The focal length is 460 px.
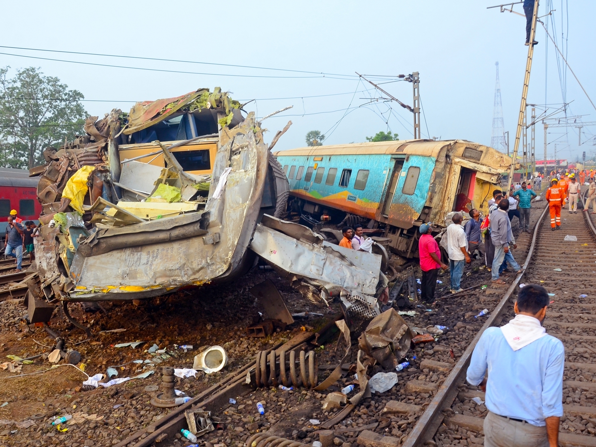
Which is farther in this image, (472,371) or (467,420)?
(467,420)

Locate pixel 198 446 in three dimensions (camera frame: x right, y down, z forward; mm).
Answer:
(-845, 1897, 3905)

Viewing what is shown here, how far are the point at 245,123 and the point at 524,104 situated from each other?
13.6 metres

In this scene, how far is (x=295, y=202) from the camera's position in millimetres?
18562

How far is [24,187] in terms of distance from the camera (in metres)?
17.6

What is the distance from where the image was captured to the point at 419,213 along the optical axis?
35.5ft

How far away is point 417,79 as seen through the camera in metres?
22.5

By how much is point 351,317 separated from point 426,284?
252cm

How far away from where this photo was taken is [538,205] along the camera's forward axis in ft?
82.7

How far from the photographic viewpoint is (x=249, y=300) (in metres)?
8.50

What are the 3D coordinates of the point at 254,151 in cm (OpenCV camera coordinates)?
(-60, -100, 640)

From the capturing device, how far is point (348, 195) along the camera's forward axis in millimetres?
13658

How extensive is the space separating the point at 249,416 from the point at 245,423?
95 mm

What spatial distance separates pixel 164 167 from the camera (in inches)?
332

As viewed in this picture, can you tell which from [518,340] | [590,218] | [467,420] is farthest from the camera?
[590,218]

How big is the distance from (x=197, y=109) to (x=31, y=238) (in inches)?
298

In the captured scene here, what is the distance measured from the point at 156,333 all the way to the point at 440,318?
170 inches

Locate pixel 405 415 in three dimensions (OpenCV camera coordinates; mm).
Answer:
(961, 1719, 4132)

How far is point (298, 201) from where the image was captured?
18423 millimetres

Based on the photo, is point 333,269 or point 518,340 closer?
point 518,340

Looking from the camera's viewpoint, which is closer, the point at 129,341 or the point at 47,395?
the point at 47,395

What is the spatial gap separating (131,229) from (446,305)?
206 inches

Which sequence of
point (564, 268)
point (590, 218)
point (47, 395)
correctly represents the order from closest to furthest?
point (47, 395) → point (564, 268) → point (590, 218)
